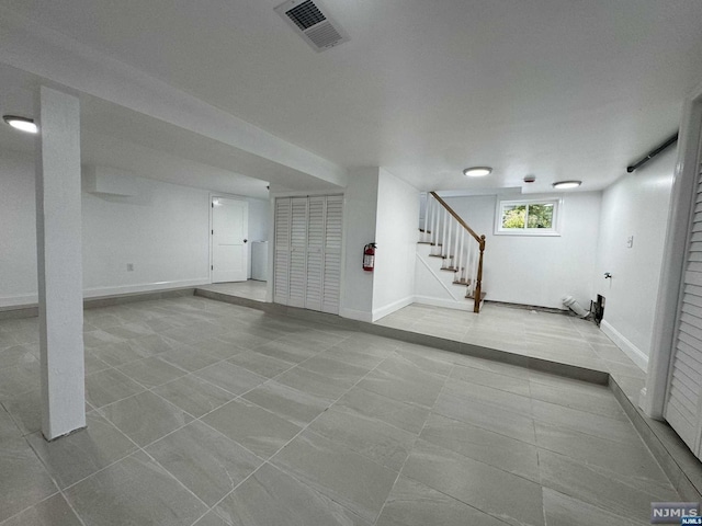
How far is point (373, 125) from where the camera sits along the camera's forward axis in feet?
7.96

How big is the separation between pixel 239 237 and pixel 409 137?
5416 mm

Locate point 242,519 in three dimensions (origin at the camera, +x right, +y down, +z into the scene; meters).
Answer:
(-0.48, 1.15, 1.20)

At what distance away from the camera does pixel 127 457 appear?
4.94 ft

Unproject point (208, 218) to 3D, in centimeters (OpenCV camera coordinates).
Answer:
(-331, -104, 625)

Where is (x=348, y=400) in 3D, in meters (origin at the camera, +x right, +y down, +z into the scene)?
(-0.02, 1.10, 2.14)

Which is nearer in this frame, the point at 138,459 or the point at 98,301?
the point at 138,459

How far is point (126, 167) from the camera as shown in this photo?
4.40 meters

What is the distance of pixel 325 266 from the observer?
4.29 meters

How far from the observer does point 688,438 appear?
1.54 m

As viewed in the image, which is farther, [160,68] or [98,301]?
[98,301]

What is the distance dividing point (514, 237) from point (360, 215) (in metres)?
3.41

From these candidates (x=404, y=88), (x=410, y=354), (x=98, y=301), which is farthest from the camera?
(x=98, y=301)

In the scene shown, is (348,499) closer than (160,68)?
Yes

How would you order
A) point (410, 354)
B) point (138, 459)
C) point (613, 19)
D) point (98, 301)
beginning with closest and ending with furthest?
point (613, 19)
point (138, 459)
point (410, 354)
point (98, 301)

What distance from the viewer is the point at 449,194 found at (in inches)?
226

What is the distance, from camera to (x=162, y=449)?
157cm

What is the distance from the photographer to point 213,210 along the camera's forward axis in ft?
20.7

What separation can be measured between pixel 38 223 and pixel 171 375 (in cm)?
154

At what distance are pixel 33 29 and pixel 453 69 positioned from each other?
225 cm

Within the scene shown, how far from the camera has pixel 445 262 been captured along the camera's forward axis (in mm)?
5168

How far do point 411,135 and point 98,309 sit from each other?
5.53m

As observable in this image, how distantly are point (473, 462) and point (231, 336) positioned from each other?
9.62ft
